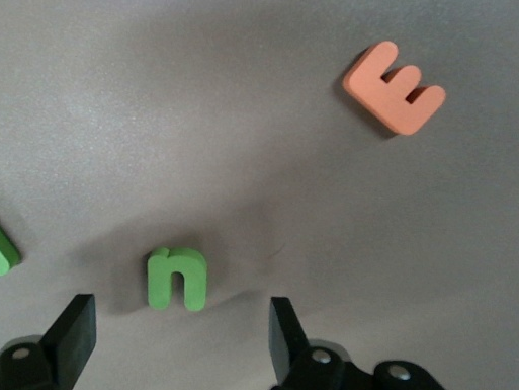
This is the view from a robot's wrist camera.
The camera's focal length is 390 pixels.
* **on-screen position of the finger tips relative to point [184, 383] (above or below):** above
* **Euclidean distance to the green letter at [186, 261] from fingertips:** 3.1 cm
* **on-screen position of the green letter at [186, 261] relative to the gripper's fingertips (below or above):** above
